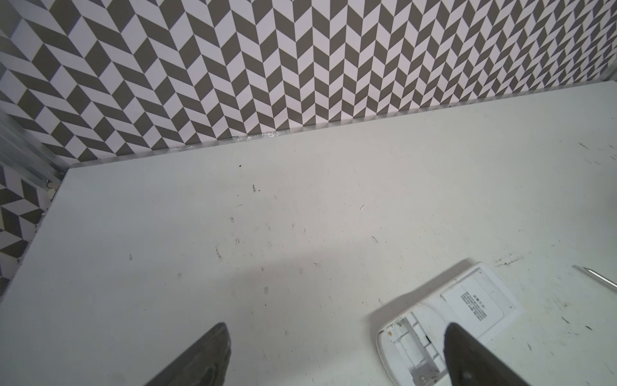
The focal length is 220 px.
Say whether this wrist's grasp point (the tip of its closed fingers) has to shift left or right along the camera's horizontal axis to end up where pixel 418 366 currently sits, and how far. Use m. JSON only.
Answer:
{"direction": "right", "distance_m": 0.078}

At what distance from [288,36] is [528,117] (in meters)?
0.461

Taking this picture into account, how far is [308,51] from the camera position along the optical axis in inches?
12.67

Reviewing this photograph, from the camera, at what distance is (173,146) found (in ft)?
1.201

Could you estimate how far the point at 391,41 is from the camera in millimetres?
346

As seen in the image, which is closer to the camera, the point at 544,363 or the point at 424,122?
the point at 544,363

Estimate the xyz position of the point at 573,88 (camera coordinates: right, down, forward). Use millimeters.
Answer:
(594, -280, 529)

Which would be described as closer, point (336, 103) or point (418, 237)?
point (418, 237)

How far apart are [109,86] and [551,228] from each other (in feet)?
1.986

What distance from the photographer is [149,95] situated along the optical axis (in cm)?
30.9

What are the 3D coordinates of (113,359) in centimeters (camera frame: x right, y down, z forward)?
(-18.7, 12.0, 18.5)

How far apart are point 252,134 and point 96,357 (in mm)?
322

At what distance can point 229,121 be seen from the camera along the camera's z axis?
363 mm

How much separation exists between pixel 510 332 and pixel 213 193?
36.5 centimetres

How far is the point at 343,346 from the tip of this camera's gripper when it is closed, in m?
0.122

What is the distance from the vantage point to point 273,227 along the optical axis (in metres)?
0.263

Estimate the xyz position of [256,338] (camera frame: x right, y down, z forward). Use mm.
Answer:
(-68, 111, 197)

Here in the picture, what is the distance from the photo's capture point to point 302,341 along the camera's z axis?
0.197m

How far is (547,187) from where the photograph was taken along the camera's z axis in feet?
1.041

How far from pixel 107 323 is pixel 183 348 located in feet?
0.259

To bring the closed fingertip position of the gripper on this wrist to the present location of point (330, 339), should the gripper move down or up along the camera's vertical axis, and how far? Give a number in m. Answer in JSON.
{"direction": "down", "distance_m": 0.061}

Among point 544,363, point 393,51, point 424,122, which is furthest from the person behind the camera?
point 424,122

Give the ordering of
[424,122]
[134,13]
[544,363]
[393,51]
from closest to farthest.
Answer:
[544,363], [134,13], [393,51], [424,122]

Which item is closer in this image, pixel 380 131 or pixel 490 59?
pixel 380 131

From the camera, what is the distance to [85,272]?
22.6cm

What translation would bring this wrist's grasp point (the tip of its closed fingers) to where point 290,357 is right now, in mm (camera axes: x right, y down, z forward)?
(-34, 71, 96)

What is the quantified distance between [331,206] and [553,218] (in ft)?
0.960
